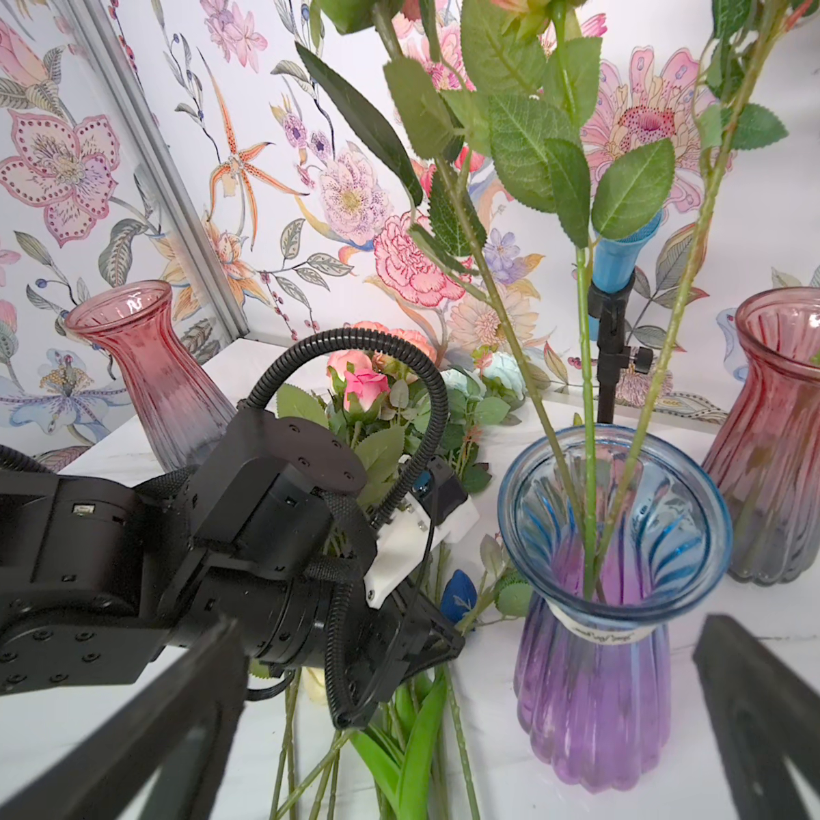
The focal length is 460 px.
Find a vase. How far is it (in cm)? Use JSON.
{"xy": [677, 525], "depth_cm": 22.0}
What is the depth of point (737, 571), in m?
0.387
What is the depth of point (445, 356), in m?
0.694
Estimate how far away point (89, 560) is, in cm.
19.0
